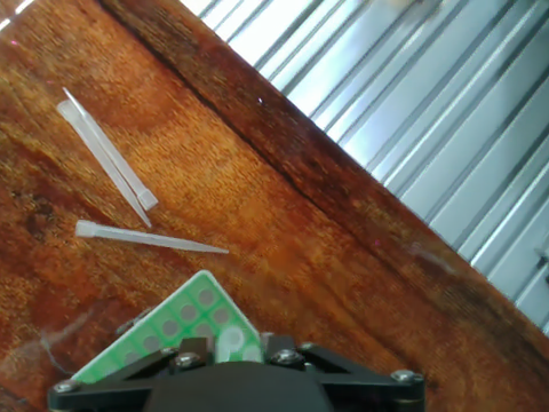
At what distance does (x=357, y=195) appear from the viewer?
54.5cm

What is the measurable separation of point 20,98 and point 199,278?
286 millimetres

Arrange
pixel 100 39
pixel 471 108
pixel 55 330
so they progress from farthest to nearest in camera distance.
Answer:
1. pixel 471 108
2. pixel 100 39
3. pixel 55 330

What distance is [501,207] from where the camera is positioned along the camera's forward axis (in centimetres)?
56.6

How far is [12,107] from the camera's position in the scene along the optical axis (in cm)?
50.5

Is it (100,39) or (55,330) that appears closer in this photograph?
(55,330)

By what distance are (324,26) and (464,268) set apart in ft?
0.972

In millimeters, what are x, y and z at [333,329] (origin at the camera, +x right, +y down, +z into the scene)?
(59, 123, 522)

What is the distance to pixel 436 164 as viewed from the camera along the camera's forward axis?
22.15 inches

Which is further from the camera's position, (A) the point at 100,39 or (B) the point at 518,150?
(B) the point at 518,150

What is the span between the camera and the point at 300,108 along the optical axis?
1.801 feet

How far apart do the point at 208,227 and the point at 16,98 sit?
0.232 m

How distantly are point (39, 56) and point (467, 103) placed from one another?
1.492ft

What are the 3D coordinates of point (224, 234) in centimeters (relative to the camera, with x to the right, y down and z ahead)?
(-5.0, 2.8, 51.9)

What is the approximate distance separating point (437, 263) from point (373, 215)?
82 millimetres

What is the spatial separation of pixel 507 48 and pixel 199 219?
39.1 centimetres

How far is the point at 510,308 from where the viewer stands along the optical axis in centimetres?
55.2

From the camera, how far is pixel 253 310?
51.3cm

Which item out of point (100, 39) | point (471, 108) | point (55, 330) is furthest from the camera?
point (471, 108)

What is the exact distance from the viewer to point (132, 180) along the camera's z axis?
20.16 inches

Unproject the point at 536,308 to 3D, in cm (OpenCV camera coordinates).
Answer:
(27.2, 10.6, 55.7)

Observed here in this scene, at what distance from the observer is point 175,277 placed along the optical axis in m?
0.507

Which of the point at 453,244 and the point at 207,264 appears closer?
the point at 207,264
